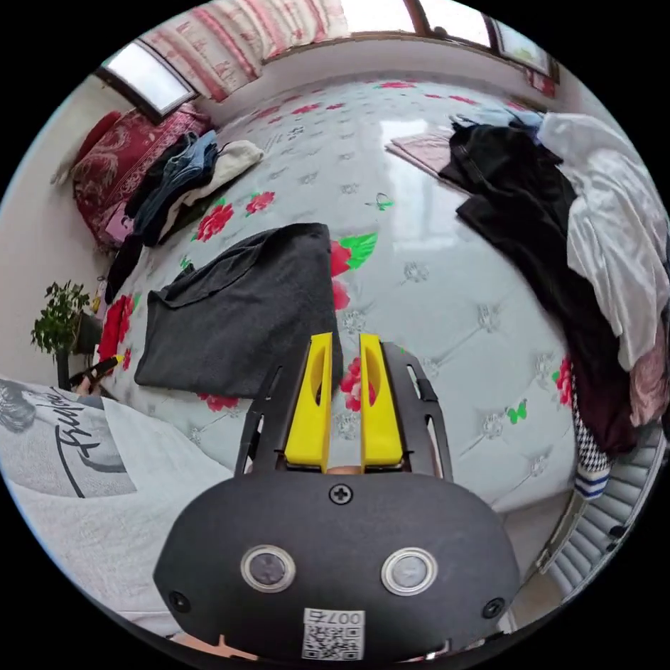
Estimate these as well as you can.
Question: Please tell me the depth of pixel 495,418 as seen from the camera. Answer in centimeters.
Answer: Roughly 19.1 centimeters.

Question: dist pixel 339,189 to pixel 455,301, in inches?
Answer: Approximately 12.1 inches.

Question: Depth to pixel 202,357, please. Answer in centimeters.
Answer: About 32.8 centimeters from the camera.

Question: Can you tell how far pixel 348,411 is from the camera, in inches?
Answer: Depth: 9.5 inches.

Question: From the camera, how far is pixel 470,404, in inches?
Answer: Pixel 470,404 sits about 8.1 inches away.

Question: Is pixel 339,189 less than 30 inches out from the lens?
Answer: yes

